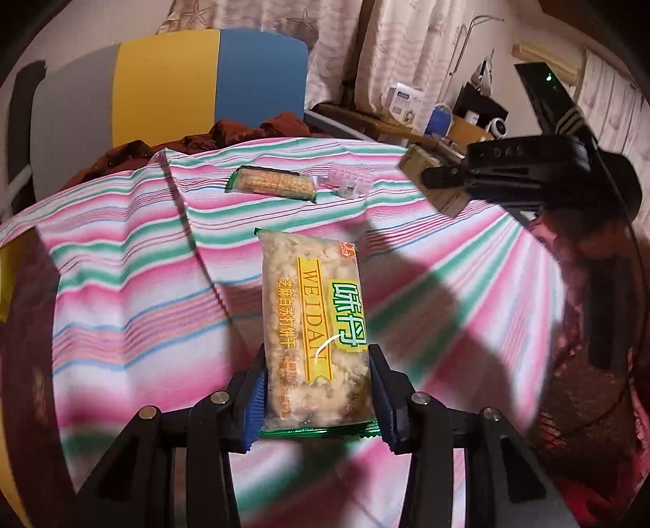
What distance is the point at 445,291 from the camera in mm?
229

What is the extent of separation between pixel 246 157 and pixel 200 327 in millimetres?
308

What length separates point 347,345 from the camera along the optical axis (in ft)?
0.347

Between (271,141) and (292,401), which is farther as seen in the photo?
(271,141)

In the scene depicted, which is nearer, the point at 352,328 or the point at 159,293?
the point at 352,328

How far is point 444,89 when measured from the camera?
50.24 inches

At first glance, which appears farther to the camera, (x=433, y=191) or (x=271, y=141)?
(x=271, y=141)

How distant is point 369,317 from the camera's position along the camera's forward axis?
18.3 cm

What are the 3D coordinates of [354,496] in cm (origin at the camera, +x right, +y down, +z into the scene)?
(1.8, 10.9, 9.2)

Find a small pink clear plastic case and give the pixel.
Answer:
(347,179)

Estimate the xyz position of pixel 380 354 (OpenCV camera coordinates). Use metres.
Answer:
(0.027, 0.031, 0.104)

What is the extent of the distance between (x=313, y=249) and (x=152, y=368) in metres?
0.117

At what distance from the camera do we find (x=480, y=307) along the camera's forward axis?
223mm

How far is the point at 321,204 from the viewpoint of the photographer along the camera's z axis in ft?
0.966

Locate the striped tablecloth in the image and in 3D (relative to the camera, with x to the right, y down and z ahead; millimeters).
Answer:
(122, 293), at (-154, 8, 151)

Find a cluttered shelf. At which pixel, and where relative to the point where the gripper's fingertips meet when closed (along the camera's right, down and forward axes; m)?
(427, 118), offset (0.752, -1.187, 1.211)

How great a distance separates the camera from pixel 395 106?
0.889 metres

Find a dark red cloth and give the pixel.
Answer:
[244,130]

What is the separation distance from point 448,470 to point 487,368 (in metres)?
0.170

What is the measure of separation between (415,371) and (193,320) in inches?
6.00

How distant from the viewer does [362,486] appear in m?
0.096
